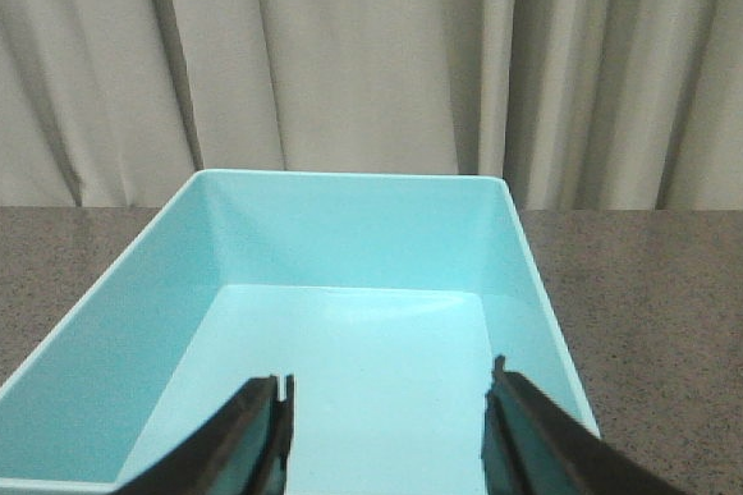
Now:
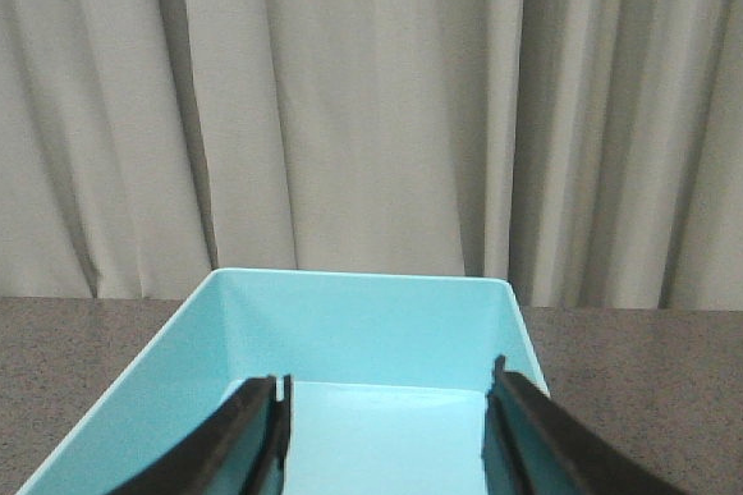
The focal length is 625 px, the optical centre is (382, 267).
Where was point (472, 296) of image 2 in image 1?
[468, 196]
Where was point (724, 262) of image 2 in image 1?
[724, 161]
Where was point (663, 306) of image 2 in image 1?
[659, 206]
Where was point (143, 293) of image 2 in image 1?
[128, 199]
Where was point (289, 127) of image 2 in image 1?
[272, 20]
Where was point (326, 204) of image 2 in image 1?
[314, 104]
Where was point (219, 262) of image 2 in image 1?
[204, 168]
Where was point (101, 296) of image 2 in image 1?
[85, 204]
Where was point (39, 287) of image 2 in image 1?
[19, 196]
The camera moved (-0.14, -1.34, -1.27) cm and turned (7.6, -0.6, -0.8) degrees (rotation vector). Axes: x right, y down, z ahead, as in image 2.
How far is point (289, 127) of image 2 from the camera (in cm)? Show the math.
Match in image 1: (272, 20)
Lens distortion: small
Corrected for the turn = (272, 20) rotated by (-7.6, 0.6, 0.8) degrees = (286, 111)
Parallax in y = 111 − 127 = -16 px
Pixels from centre = 111 − 267 = -156 px
Depth = (focal length × move down − pixels from centre × move ahead) ÷ parallax = (625 × (-1.34) − (-156) × (-1.27)) ÷ (-16) = (-837.5 − 198.12) ÷ (-16) = -1035.62 ÷ (-16) = 64.7 cm
